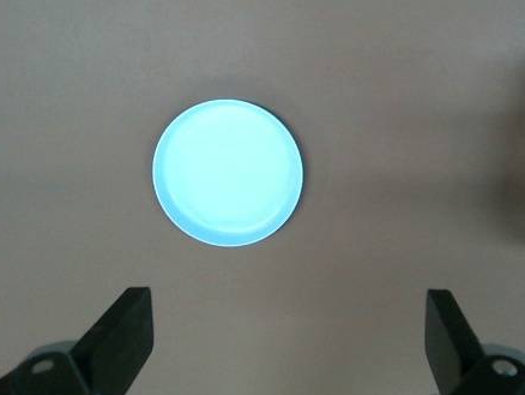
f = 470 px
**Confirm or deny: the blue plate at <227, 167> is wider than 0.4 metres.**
No.

